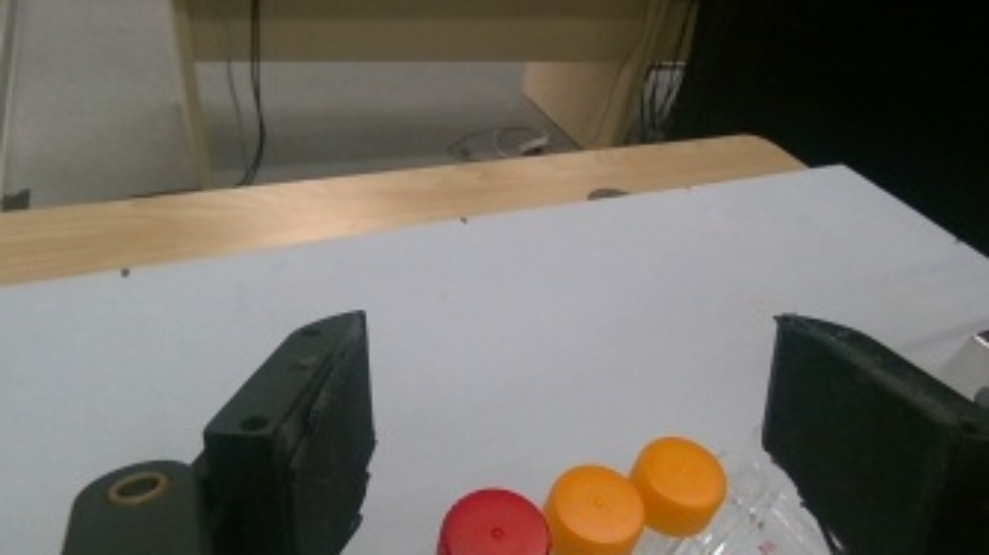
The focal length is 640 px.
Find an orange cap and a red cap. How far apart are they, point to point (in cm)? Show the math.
Orange cap: at (594, 506), depth ≈ 13.5 cm
Red cap: at (494, 532), depth ≈ 11.9 cm
Difference in the image plane ≈ 2.1 cm
Depth difference = 13.5 - 11.9 = 1.6 cm
Straight-line distance = sqrt(difference in the image plane^2 + depth difference^2) = sqrt(2.1^2 + 1.6^2) = 2.6 cm
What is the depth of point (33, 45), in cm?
205.3
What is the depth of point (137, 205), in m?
0.42
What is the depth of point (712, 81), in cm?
142.4
